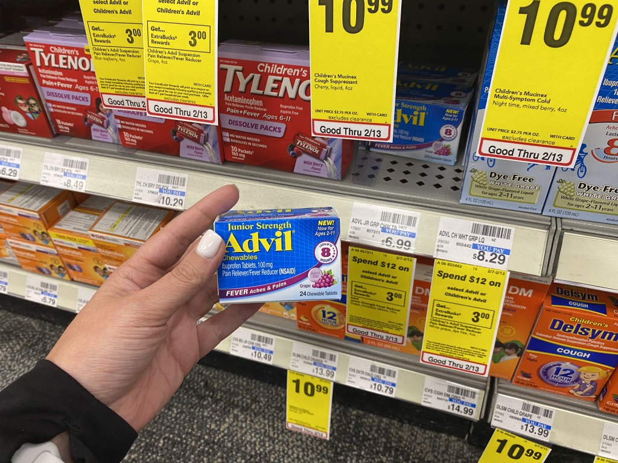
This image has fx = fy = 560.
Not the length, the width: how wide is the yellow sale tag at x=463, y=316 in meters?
About 0.068 m.

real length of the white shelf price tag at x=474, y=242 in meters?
My estimate is 0.068 m.

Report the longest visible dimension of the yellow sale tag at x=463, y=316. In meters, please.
I make the yellow sale tag at x=463, y=316 about 0.102 m.

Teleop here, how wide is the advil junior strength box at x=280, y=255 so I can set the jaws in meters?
I'd say 0.079 m.

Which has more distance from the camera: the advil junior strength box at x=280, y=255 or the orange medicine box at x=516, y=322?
The more distant is the orange medicine box.

